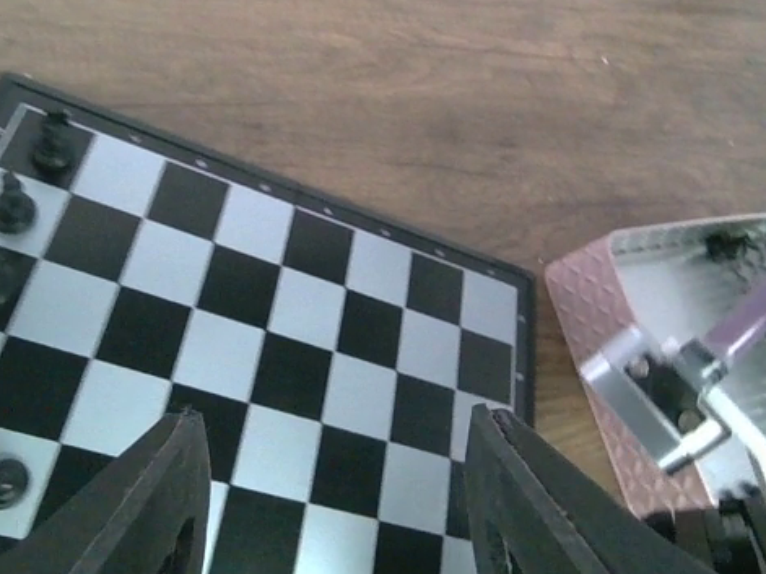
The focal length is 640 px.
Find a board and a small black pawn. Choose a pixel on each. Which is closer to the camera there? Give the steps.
Board: at (334, 340), depth ≈ 28.5 cm
Small black pawn: at (5, 480), depth ≈ 21.1 cm
Comparison: 21.1 < 28.5
Answer: small black pawn
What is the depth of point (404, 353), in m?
0.297
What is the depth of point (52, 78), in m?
0.302
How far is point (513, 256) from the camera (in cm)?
37.2
